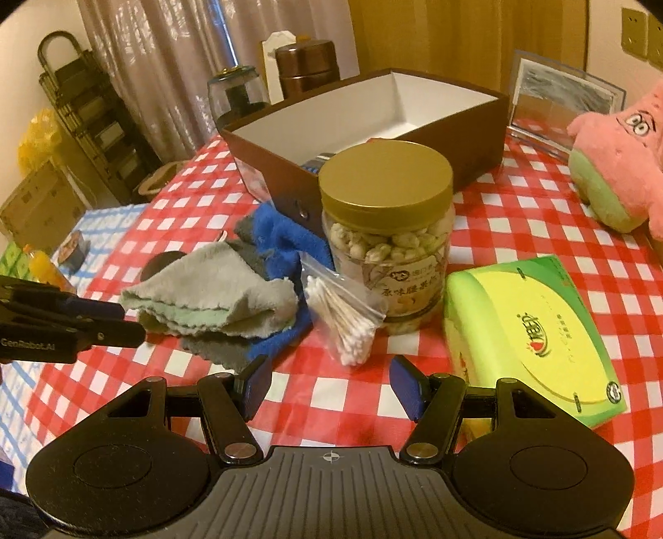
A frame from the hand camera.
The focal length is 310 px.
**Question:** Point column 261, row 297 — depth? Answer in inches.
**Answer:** Roughly 10.3 in.

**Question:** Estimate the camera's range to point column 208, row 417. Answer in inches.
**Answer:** Roughly 2.7 in.

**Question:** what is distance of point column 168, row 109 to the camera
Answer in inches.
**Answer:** Roughly 60.7 in.

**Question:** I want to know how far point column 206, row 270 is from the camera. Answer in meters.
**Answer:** Roughly 0.306 m.

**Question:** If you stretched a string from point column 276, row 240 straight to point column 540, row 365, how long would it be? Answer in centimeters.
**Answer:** Roughly 28.5 cm.

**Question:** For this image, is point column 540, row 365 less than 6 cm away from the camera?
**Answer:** No.

